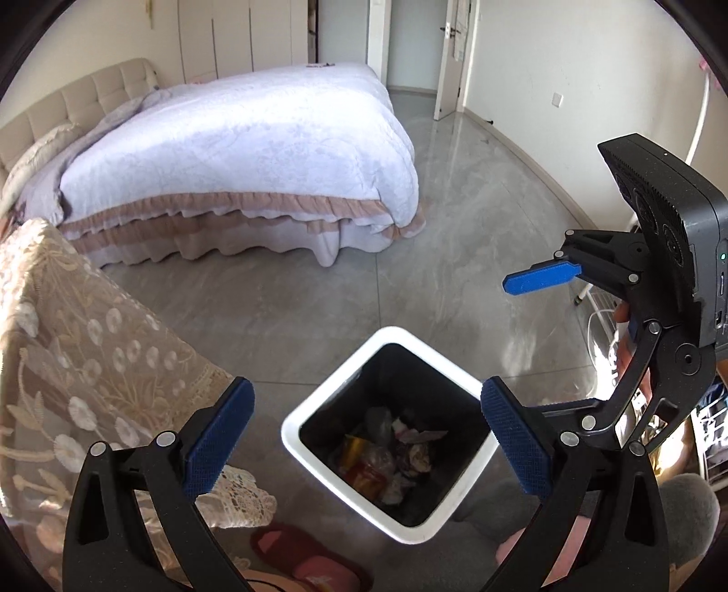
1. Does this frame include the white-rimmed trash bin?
Yes
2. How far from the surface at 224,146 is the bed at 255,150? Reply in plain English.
Estimated: 3.4 inches.
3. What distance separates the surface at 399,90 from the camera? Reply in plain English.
The camera is 117.2 inches from the surface at 399,90.
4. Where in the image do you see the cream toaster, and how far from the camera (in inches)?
I can't answer that: there isn't a cream toaster in the photo.
